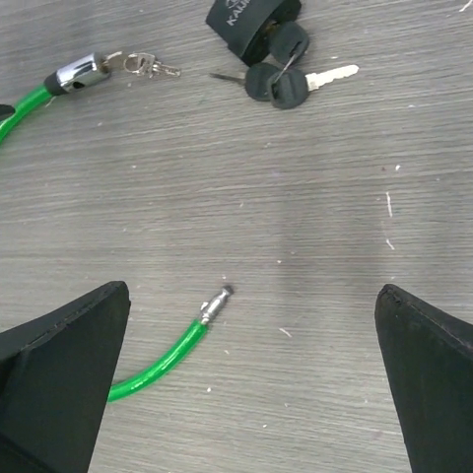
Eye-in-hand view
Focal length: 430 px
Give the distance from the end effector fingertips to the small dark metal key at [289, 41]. ~21.0 centimetres
